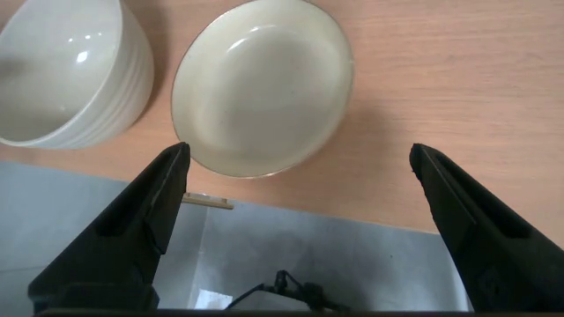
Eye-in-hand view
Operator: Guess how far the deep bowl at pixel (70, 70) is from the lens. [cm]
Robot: Roughly 31.8cm
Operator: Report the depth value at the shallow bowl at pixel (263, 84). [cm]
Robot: Roughly 27.1cm
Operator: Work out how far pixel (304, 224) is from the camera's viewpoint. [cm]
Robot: Roughly 98.8cm
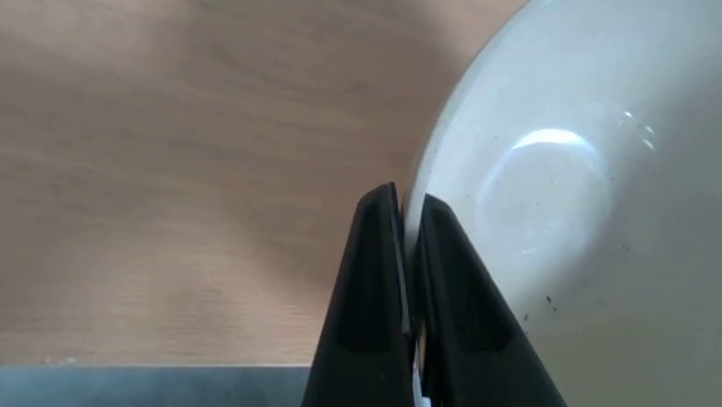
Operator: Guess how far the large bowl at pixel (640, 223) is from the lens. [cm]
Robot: Roughly 17.0cm
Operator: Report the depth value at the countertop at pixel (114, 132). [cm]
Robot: Roughly 15.8cm
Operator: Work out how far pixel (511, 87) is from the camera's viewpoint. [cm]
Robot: Roughly 14.1cm
